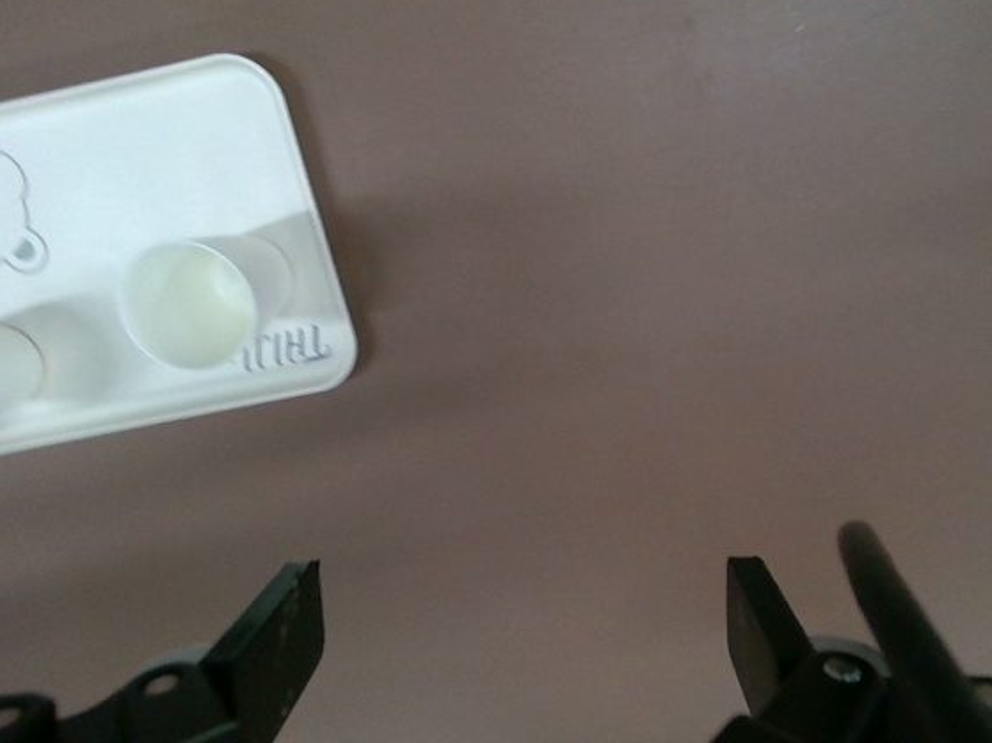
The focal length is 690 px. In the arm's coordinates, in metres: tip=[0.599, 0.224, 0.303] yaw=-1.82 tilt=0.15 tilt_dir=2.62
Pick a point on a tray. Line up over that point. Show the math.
Tray: at (157, 159)
Spot straight below the gripper: (566, 288)
Gap right in the picture ≈ -0.259 m
Gap up in the picture ≈ 0.090 m
Picture right, in the arm's axes = (cos(yaw), sin(yaw)) = (cos(-1.82), sin(-1.82)) = (-0.247, -0.969)
Picture up, in the arm's axes = (-sin(yaw), cos(yaw)) = (0.969, -0.247)
Move = gap right · picture right + gap up · picture up = -0.259 · (-0.247, -0.969) + 0.090 · (0.969, -0.247) = (0.151, 0.229) m
New position = tip + move = (0.599, 0.224) + (0.151, 0.229) = (0.750, 0.453) m
Length of the move = √(0.151² + 0.229²) = 0.274 m
Lined up already (within 0.02 m)? 0.274 ≥ 0.02, so no
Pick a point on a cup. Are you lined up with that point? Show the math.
Cup: at (191, 301)
Spot straight below the gripper: (566, 288)
Gap right in the picture ≈ -0.235 m
Gap up in the picture ≈ 0.003 m
Picture right, in the arm's axes = (cos(yaw), sin(yaw)) = (cos(-1.82), sin(-1.82)) = (-0.247, -0.969)
Picture up, in the arm's axes = (-sin(yaw), cos(yaw)) = (0.969, -0.247)
Move = gap right · picture right + gap up · picture up = -0.235 · (-0.247, -0.969) + 0.003 · (0.969, -0.247) = (0.061, 0.227) m
New position = tip + move = (0.599, 0.224) + (0.061, 0.227) = (0.660, 0.451) m
Length of the move = √(0.061² + 0.227²) = 0.235 m
Lined up (within 0.02 m)? 0.235 ≥ 0.02, so no
